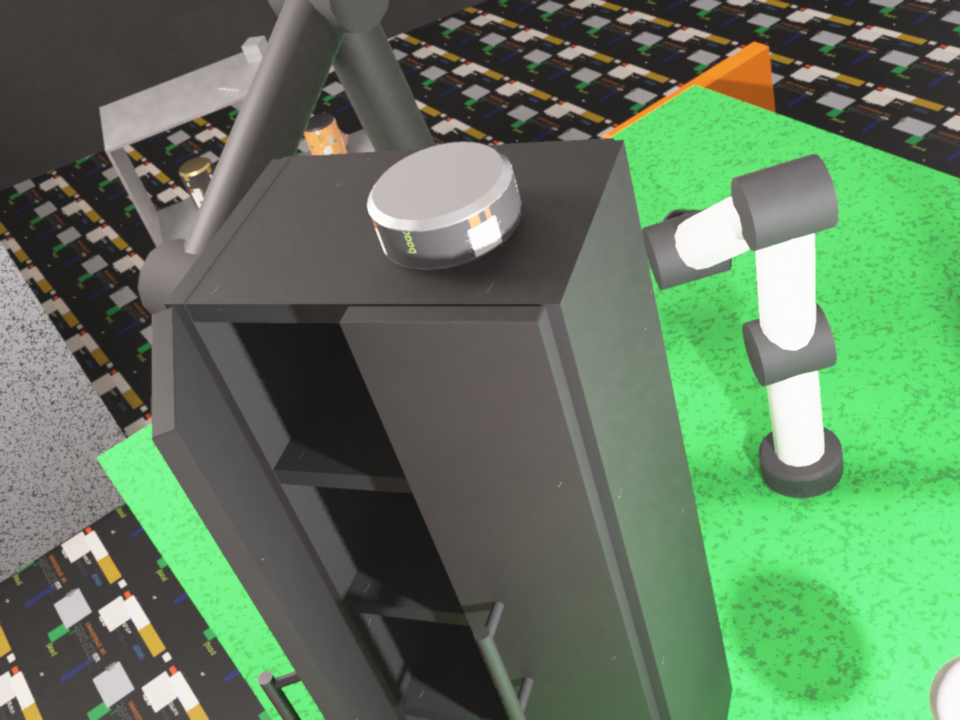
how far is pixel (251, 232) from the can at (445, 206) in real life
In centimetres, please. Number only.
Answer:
16
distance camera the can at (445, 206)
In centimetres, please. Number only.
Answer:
62
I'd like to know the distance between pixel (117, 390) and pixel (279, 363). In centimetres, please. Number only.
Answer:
246
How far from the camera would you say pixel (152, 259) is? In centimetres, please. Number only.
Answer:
109
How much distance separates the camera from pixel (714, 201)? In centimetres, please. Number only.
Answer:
166
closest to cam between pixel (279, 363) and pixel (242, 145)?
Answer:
pixel (279, 363)
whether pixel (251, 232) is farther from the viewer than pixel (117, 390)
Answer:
no
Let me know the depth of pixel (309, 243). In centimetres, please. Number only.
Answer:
70
